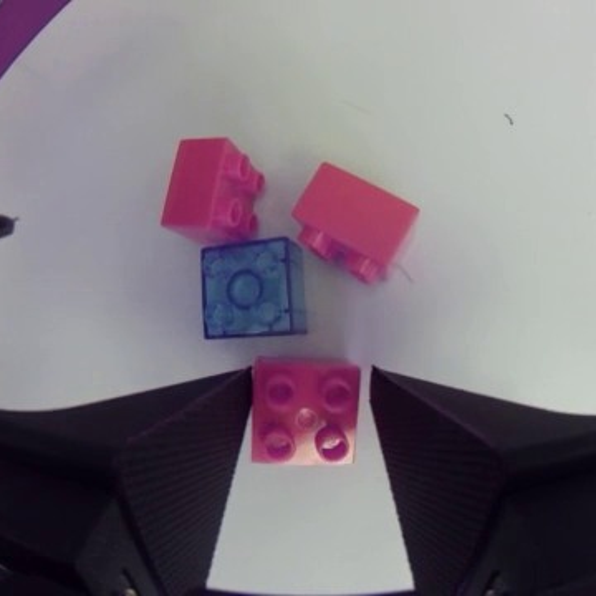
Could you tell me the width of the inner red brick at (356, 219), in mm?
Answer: Approximately 31 mm.
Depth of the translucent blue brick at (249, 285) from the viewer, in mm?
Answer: Approximately 118 mm.
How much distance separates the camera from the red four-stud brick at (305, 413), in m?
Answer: Approximately 0.129 m.
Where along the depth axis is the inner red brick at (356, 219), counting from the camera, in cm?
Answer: Approximately 10.2 cm.
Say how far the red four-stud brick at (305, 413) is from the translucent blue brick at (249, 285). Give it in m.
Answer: Approximately 0.050 m.
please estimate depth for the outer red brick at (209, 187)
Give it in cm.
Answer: Approximately 11.2 cm.
